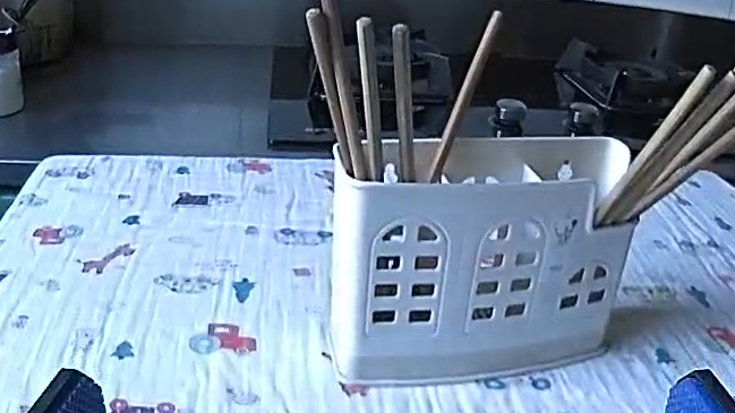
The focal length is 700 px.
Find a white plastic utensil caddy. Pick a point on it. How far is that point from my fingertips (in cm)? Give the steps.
Where the fingertips would meet: pixel (385, 362), depth ≈ 13.1 cm
White plastic utensil caddy: pixel (481, 278), depth ≈ 41.6 cm
Forward = object depth − fingertip depth = 41.6 − 13.1 = 28.5 cm
Right of the fingertips ≈ 5.8 cm
Down from the fingertips ≈ 2.5 cm
Total distance = √(forward² + right² + down²) = √(28.5² + 5.8² + 2.5²) = 29.2 cm
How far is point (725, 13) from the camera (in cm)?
133.6
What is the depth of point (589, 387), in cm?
44.4
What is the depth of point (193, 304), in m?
0.499
